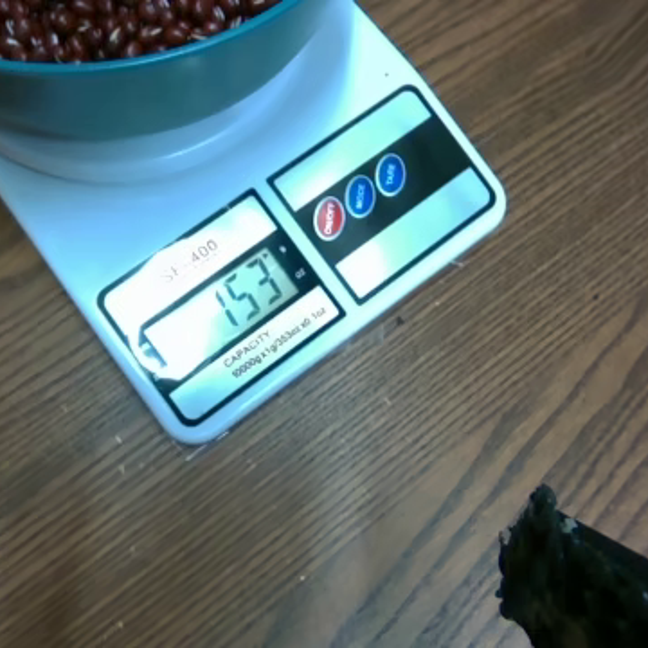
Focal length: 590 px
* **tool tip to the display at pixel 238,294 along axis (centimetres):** 11.7
